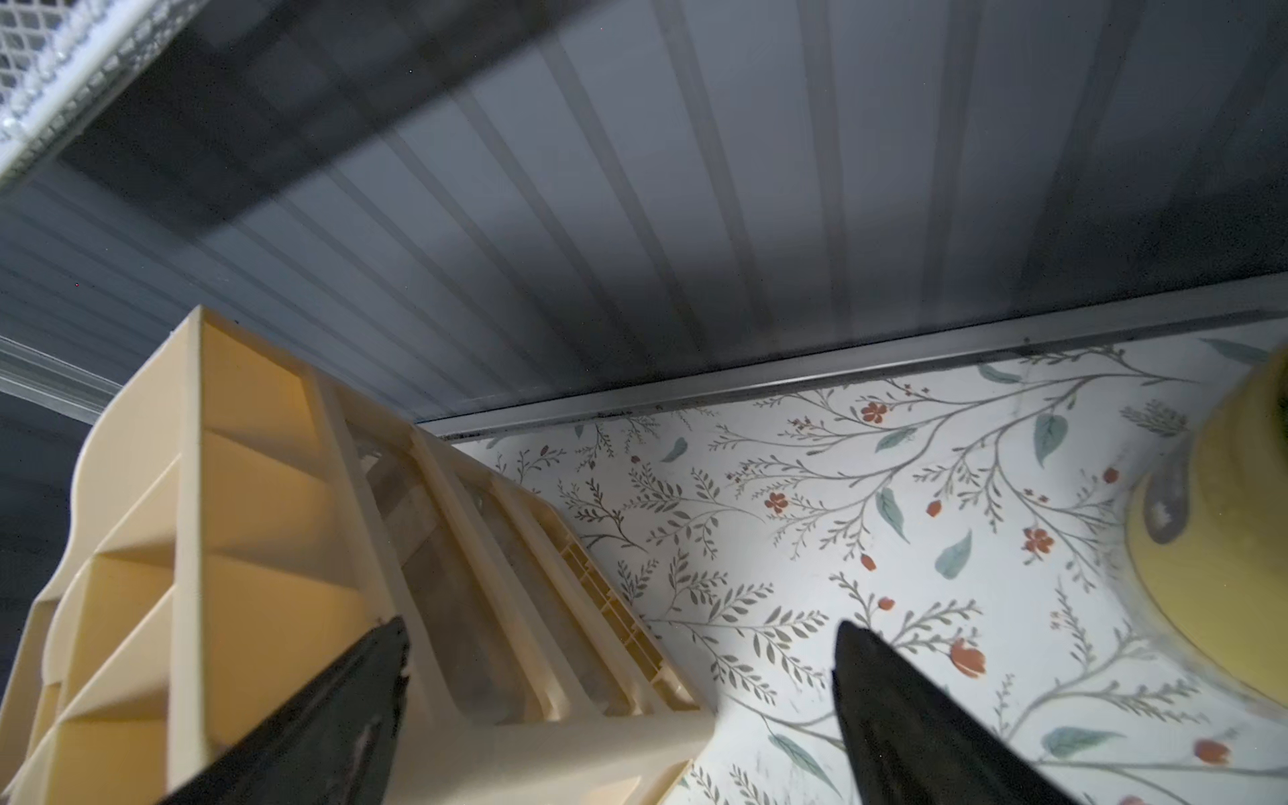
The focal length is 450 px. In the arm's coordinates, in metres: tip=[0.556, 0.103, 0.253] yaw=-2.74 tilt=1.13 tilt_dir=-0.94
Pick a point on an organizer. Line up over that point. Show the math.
Organizer: pixel (351, 546)
Where the gripper would land: (796, 708)
Offset right in the image ≈ -0.119 m
Offset up in the image ≈ 0.040 m
Image right, in the arm's axes = (cos(yaw), sin(yaw)) = (cos(-2.74), sin(-2.74)) = (-0.920, -0.391)
Image up, in the arm's axes = (-sin(yaw), cos(yaw)) = (0.391, -0.920)
Move = offset right × image right + offset up × image up = -0.119 × (-0.920, -0.391) + 0.040 × (0.391, -0.920) = (0.125, 0.010) m
Target = tip + move = (0.556, 0.103) + (0.125, 0.010) = (0.681, 0.113) m
Distance to move = √(0.125² + 0.010²) = 0.125 m
Lined up already (within 0.02 m)? 0.125 ≥ 0.02, so no
